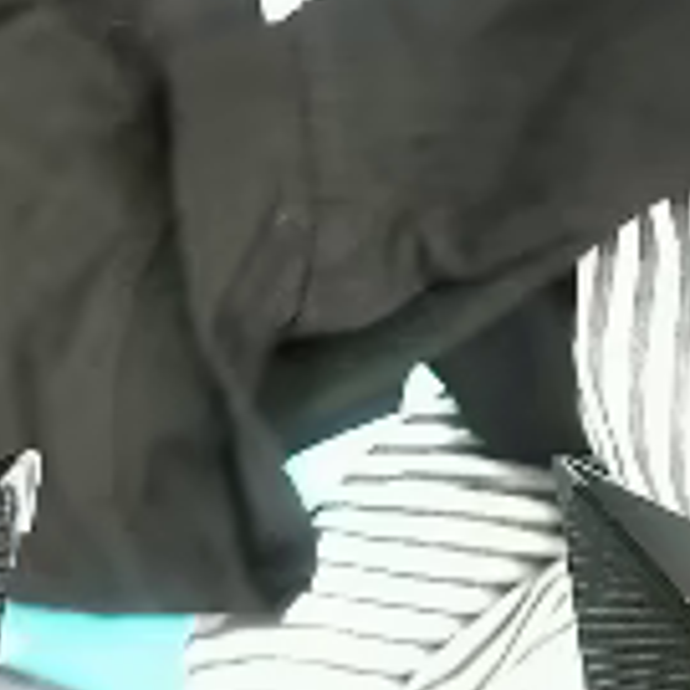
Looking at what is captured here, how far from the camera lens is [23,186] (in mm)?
317

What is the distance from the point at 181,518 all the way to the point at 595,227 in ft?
0.455

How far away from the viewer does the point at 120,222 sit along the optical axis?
0.320 metres

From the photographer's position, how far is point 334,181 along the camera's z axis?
12.60 inches

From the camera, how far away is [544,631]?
1.085 ft

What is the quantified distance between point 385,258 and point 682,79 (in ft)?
0.301

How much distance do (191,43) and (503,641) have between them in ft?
0.614

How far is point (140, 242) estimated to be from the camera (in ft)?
1.050

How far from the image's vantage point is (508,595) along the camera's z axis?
33.1 centimetres

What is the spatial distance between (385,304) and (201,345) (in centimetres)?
5.1

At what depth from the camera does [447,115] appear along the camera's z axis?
321 millimetres

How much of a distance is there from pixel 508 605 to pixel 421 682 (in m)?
0.033

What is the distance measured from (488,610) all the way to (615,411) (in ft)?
0.218

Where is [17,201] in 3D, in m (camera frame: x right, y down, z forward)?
(-0.090, -0.039, 0.318)

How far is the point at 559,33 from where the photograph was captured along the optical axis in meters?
0.320

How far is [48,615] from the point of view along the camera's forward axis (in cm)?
33.1

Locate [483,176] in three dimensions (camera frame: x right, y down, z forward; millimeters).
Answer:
(38, -46, 323)

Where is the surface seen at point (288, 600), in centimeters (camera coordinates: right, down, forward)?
(-1.6, 7.3, 33.4)
